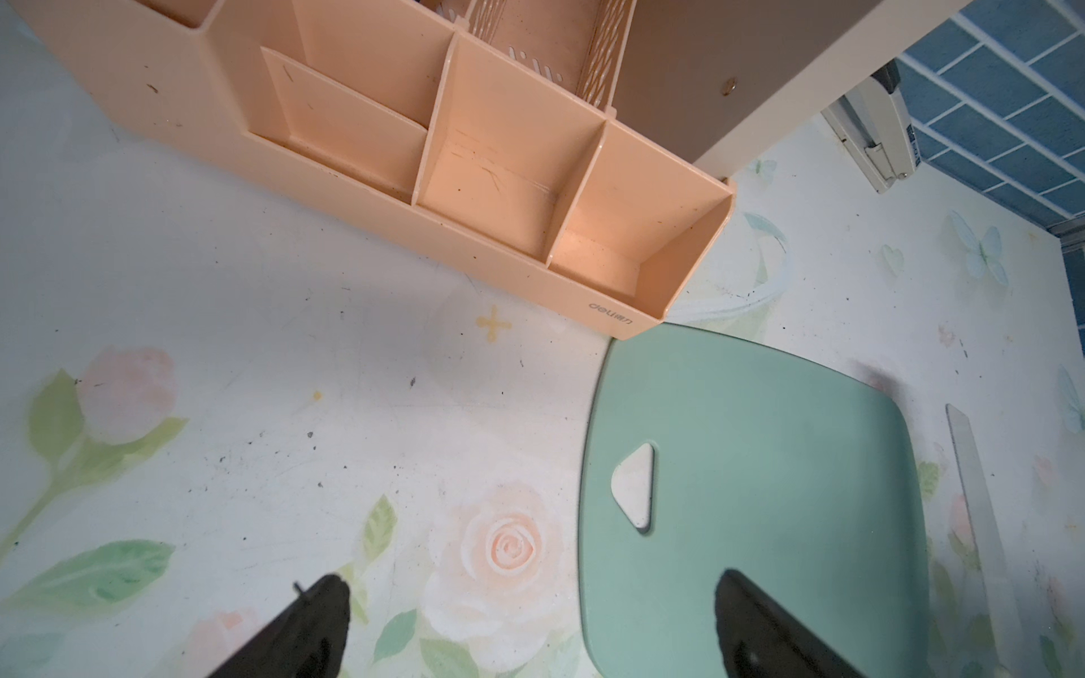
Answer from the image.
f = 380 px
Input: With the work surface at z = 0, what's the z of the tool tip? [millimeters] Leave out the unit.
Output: 147
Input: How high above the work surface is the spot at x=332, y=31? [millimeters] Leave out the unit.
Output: 63
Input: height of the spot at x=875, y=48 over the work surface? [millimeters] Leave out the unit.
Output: 173
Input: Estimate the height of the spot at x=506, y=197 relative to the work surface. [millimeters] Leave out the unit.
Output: 35
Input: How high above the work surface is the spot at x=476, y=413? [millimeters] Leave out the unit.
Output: 0
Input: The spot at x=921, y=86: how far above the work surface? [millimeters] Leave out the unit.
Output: 41
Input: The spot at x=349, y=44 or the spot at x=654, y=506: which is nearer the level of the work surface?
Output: spot at x=654, y=506
